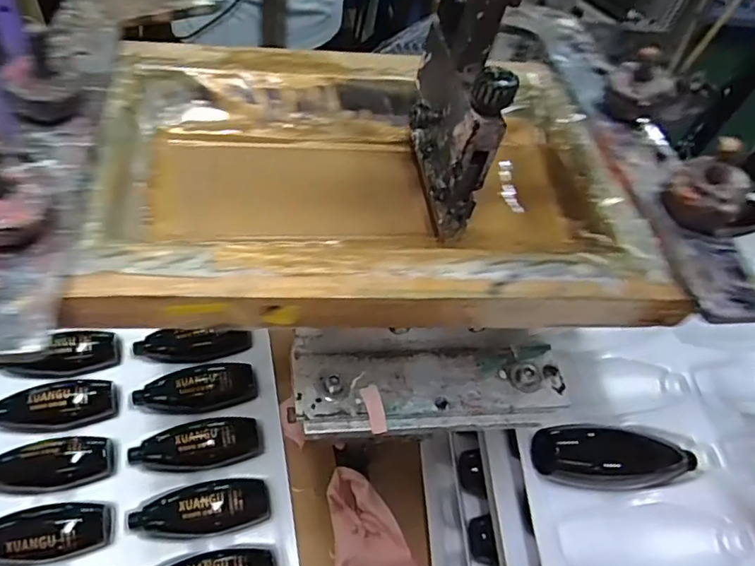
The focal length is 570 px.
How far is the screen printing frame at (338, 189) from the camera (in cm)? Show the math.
Opposite edges: (68, 283), (691, 303)
Actual size ≈ 29.1 cm
Size in the image = √((691 − 68)² + (303 − 283)²) = 623 px
Depth = focal length × actual size / size in the image = 570 × 29.1 / 623 = 26.6 cm
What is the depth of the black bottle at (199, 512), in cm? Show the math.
Opposite edges: (127, 525), (269, 497)
Actual size ≈ 10.9 cm
Size in the image = √((269 − 127)² + (525 − 497)²) = 145 px
Depth = focal length × actual size / size in the image = 570 × 10.9 / 145 = 42.8 cm
